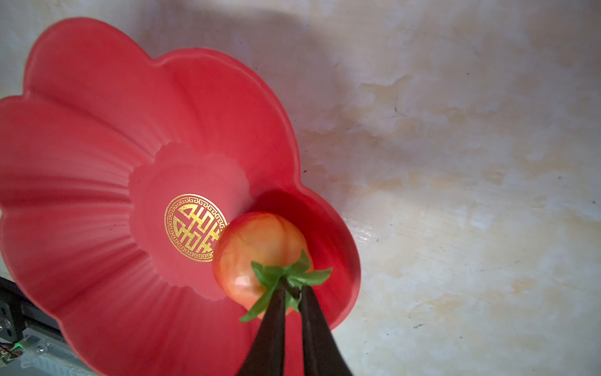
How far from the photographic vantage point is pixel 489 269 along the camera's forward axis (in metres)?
0.146

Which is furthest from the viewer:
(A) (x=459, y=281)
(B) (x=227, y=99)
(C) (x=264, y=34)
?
(A) (x=459, y=281)

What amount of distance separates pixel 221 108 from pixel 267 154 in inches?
1.35

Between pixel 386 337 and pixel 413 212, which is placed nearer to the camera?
pixel 413 212

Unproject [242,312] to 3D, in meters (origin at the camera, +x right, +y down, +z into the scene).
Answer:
(-0.045, 0.108, 0.185)

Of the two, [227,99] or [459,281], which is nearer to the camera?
[227,99]

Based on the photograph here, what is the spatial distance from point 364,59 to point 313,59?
0.100 ft

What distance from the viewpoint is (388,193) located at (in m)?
0.145

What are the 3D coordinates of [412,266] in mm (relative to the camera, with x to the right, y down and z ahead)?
(89, 59, 156)

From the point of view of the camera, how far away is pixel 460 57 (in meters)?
0.117

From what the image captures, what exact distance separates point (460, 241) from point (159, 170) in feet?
0.759

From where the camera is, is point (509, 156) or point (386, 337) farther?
point (386, 337)

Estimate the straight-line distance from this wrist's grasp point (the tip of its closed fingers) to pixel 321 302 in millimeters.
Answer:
38

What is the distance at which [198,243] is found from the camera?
0.184 m

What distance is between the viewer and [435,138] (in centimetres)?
13.0

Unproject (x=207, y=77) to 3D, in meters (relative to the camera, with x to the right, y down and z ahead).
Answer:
(-0.041, -0.046, 0.100)

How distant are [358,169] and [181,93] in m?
0.116

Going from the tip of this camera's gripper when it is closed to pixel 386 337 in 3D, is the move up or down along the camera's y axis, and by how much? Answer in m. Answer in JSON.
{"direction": "down", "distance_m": 0.073}

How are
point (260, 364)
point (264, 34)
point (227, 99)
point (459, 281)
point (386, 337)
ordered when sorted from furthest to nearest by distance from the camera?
point (386, 337)
point (459, 281)
point (264, 34)
point (227, 99)
point (260, 364)

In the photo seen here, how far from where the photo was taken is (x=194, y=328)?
0.630 ft

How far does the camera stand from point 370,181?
145mm

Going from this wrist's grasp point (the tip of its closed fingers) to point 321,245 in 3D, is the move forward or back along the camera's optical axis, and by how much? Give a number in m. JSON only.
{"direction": "forward", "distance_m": 0.029}

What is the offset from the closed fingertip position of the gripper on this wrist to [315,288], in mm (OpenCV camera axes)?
(13, 10, 31)

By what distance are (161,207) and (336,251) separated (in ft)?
0.503

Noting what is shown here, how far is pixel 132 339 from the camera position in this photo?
185 millimetres

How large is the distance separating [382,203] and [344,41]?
0.100 m

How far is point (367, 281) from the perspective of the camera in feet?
0.545
